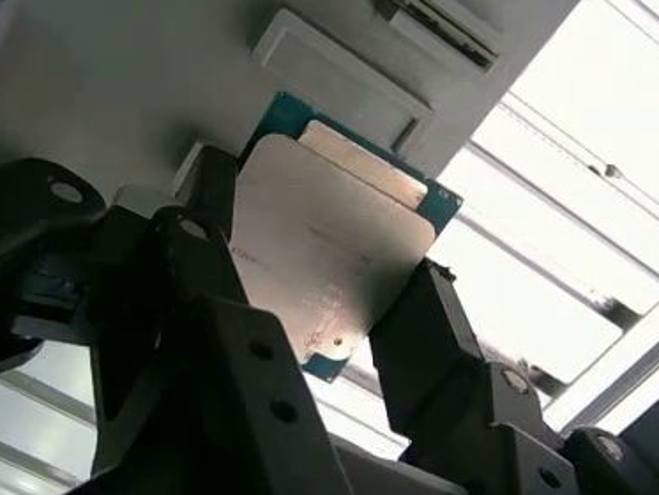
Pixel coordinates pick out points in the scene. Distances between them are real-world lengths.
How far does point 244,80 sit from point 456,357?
5.04 inches

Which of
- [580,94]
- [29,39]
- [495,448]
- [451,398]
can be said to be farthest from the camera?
[580,94]

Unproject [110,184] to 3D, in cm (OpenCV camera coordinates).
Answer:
(-7.4, -2.1, 23.3)

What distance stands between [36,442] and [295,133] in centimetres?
22.1

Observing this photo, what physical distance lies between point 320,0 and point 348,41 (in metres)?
0.01

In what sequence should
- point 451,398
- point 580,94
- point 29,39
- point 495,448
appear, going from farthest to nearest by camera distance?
point 580,94 → point 29,39 → point 451,398 → point 495,448

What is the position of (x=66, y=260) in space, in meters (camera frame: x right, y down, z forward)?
(-0.038, 0.002, 0.099)

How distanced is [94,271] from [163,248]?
0.036 ft

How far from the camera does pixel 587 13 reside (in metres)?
0.23

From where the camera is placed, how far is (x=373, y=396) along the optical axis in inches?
11.39

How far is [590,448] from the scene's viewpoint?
110 mm

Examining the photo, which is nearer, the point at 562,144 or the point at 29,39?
the point at 29,39

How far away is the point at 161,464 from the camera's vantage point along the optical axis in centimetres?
7.4

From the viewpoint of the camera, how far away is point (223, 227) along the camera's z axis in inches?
4.63

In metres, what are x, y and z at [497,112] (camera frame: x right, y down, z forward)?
(0.055, -0.045, 0.238)

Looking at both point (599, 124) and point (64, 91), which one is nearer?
point (64, 91)

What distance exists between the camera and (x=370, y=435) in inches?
11.76

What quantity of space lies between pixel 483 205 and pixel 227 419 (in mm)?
193

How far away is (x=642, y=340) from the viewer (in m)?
0.28

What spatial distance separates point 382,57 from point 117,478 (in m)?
0.17

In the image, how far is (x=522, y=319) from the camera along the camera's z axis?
275mm

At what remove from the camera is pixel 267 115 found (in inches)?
5.33
